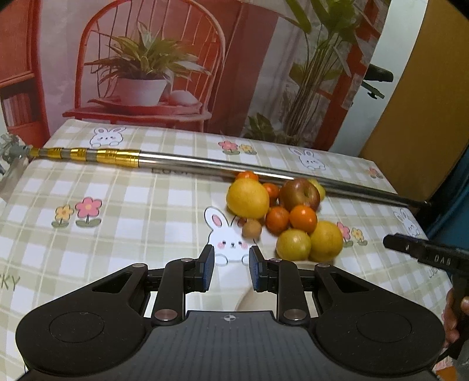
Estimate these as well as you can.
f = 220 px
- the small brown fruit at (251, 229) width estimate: 2.7 centimetres.
